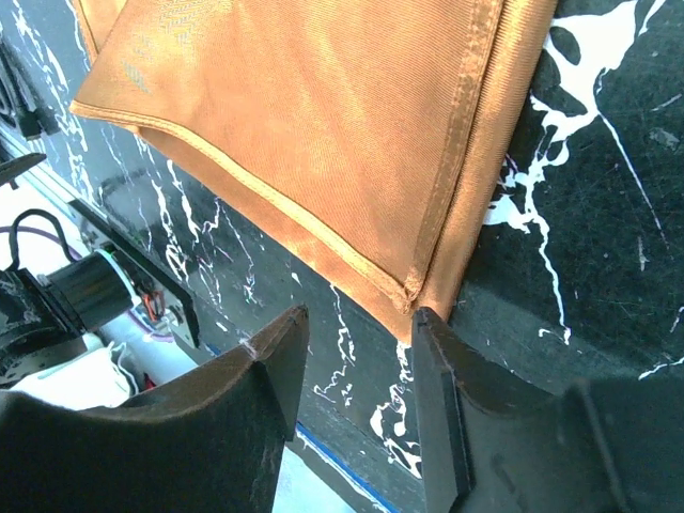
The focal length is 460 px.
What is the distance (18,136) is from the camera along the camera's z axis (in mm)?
504

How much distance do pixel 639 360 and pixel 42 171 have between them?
0.57 meters

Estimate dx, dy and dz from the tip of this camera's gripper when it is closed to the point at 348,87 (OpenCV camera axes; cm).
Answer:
(-0.2, -7.5, 0.5)

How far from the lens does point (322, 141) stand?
176 millimetres

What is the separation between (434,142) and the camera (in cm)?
13.2

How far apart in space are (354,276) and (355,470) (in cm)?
20.1

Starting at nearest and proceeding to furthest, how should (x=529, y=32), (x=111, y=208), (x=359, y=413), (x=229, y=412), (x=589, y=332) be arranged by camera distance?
(x=229, y=412) → (x=529, y=32) → (x=589, y=332) → (x=359, y=413) → (x=111, y=208)

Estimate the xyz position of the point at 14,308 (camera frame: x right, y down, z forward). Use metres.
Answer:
(-0.248, 0.040, 0.370)

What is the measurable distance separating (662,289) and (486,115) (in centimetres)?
6.4

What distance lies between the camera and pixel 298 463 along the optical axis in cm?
41.1

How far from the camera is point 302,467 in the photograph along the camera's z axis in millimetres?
409

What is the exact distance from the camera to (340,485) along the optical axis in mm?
361

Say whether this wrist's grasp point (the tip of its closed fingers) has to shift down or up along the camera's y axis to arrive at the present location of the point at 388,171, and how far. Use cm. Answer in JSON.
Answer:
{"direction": "up", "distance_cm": 4.8}

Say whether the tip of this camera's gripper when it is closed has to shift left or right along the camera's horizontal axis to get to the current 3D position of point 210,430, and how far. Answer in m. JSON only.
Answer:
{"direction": "left", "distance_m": 0.022}

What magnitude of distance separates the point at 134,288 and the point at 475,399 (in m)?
0.42

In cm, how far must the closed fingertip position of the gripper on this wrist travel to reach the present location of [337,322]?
9.1

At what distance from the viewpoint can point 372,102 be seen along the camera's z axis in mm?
149

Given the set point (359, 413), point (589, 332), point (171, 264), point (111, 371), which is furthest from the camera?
point (111, 371)

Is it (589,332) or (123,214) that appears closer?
(589,332)

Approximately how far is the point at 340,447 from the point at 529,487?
11.95 inches

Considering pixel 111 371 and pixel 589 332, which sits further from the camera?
pixel 111 371

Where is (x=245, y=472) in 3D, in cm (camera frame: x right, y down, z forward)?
(-1.6, 3.6, 7.9)

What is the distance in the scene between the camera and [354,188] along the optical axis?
0.17 meters

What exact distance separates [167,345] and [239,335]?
204mm

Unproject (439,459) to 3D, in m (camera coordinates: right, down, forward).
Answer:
(0.017, 0.036, 0.080)

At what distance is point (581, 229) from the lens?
120 mm

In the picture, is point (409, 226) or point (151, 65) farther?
point (151, 65)
